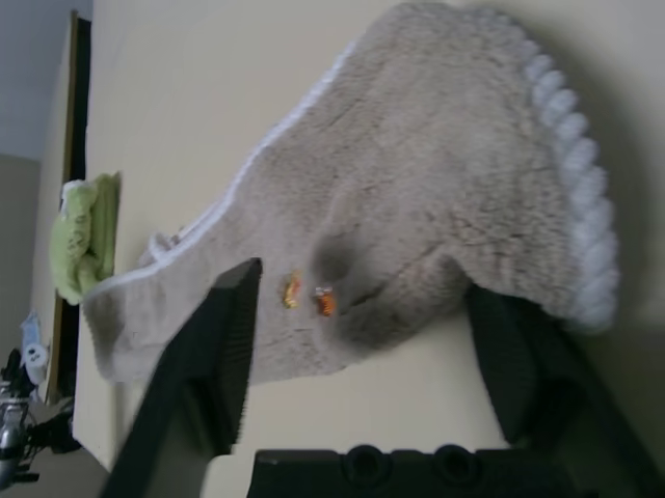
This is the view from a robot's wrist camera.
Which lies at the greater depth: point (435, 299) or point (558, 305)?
Point (435, 299)
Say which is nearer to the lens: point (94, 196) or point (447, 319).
Point (447, 319)
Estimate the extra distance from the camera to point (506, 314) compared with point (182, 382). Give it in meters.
About 0.021 m
